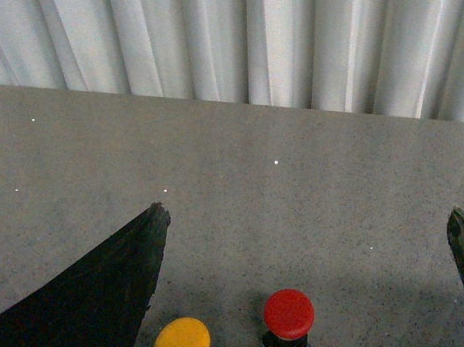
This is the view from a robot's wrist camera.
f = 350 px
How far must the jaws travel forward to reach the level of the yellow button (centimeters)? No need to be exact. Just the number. 7
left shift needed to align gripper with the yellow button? yes
